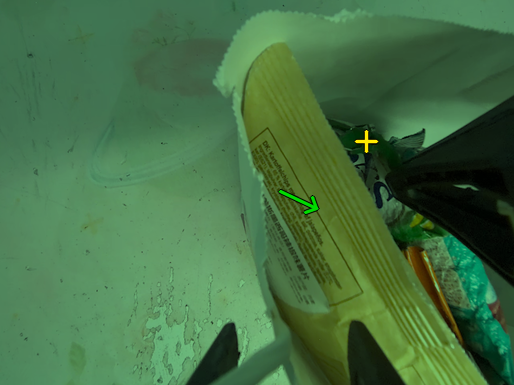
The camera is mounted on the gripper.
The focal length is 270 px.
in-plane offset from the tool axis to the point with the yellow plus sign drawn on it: 5.0 cm to the right and 3.0 cm up.
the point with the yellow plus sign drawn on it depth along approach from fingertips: 10.2 cm.
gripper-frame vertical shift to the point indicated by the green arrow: 3.0 cm up.
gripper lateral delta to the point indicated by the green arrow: 1.1 cm to the right.
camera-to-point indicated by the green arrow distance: 10.7 cm.
